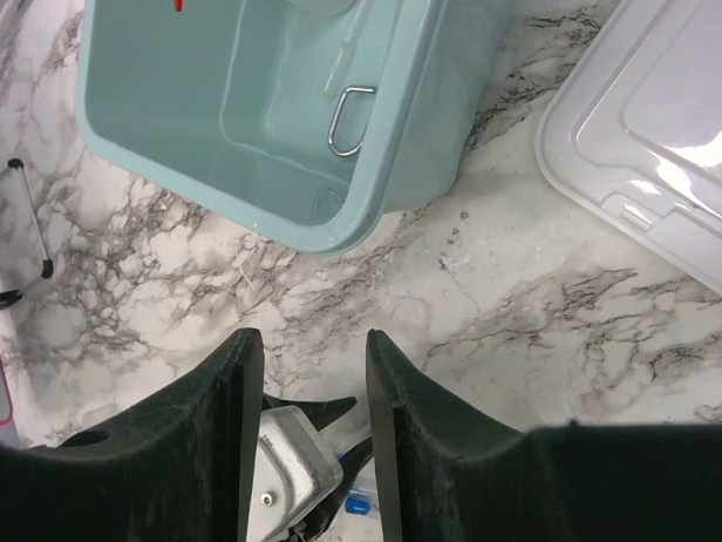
**Question:** Does the spot at (403, 366) appear deeper in the image than the teal tub near (159, 99)? Yes or no?
**Answer:** no

**Question:** depth from camera for the spot at (117, 359)
**Answer:** 54.8 centimeters

**Question:** Seen from the camera, which is farther off, the spot at (264, 499) or the spot at (229, 113)?
**Answer:** the spot at (229, 113)

**Question:** How far is the teal tub near (159, 99) located from the spot at (292, 472)?
**Answer:** 25.1 centimeters

**Question:** Which is the far one, the spot at (292, 472) or the spot at (467, 325)?
**Answer:** the spot at (467, 325)

**Question:** What depth does the camera see the spot at (217, 521) at?
**Answer:** 9.0 centimeters

